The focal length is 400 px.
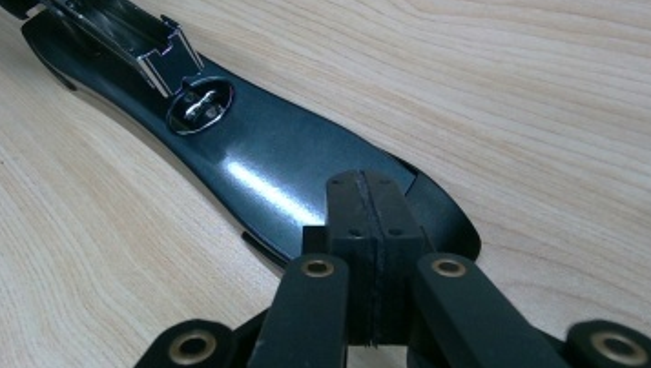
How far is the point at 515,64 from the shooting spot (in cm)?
15.3

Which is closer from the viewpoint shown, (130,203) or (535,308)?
(535,308)

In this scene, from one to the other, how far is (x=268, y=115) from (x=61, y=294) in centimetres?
9.7

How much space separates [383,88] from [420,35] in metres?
0.033

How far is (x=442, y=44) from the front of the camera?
0.165m

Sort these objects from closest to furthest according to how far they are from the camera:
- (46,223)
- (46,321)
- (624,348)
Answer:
(624,348) → (46,321) → (46,223)

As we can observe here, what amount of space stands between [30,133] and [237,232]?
125 mm

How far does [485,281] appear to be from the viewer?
0.215ft

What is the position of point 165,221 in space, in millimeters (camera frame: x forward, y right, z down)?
(146, -59, 14)

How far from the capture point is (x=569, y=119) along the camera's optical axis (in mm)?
136

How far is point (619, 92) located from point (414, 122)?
7.1 cm

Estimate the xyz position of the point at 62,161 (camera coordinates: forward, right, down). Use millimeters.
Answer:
(171, -115, -10)

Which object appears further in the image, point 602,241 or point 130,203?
point 130,203

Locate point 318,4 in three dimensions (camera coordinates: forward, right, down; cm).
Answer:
(19.3, -0.4, -8.8)

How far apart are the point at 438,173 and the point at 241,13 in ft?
0.441

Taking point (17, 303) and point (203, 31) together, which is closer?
point (17, 303)

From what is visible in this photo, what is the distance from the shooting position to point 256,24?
19.4 centimetres

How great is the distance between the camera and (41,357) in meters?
0.128

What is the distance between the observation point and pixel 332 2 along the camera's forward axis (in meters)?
0.191

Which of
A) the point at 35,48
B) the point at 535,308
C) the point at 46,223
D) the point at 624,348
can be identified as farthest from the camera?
the point at 35,48

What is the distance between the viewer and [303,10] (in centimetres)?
19.3

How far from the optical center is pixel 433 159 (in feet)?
0.454

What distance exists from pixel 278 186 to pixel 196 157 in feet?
0.114
